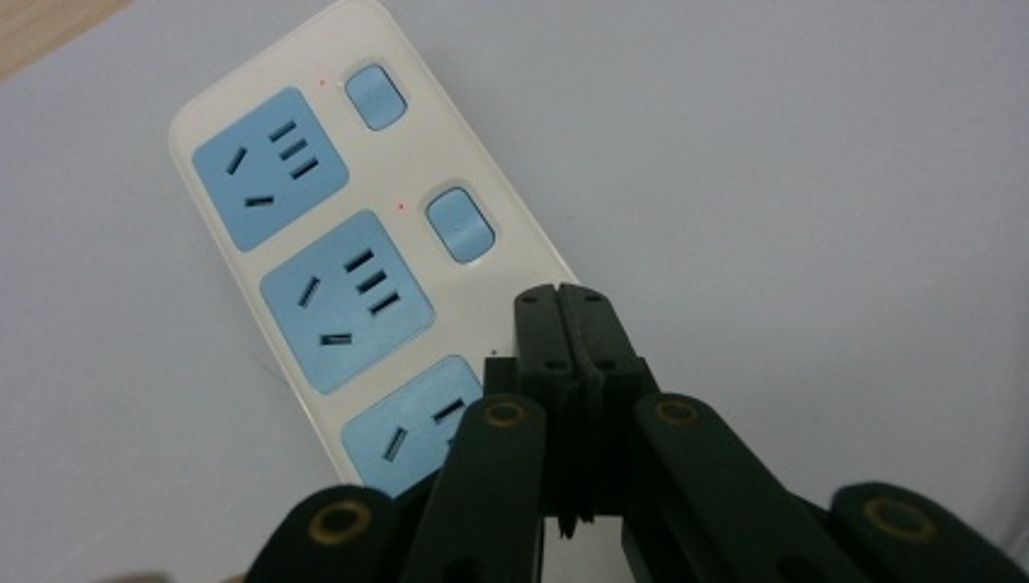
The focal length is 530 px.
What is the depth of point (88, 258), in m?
0.17
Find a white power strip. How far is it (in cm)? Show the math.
Pixel: (302, 278)
Edges: (259, 323), (491, 163)
Apparent span = √((491 - 259)² + (323 - 163)²) = 282 px
Physical span ≈ 6.8 cm
Depth = focal length × physical span / apparent span = 530 × 6.8 / 282 = 12.8 cm
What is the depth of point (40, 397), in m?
0.16
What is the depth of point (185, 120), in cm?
14.1
